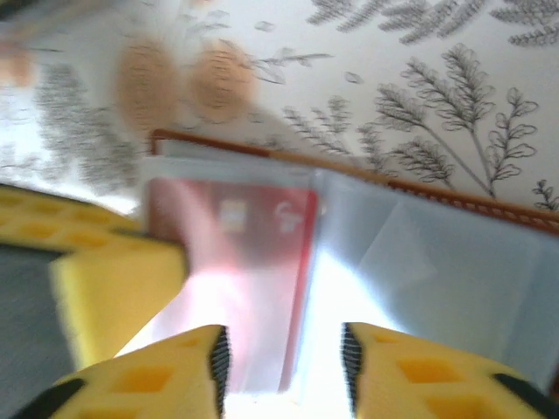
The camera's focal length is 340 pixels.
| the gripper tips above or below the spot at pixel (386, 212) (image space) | Below. |
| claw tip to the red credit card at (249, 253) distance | 3.2 centimetres. |
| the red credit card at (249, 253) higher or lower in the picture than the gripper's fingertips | Higher. |
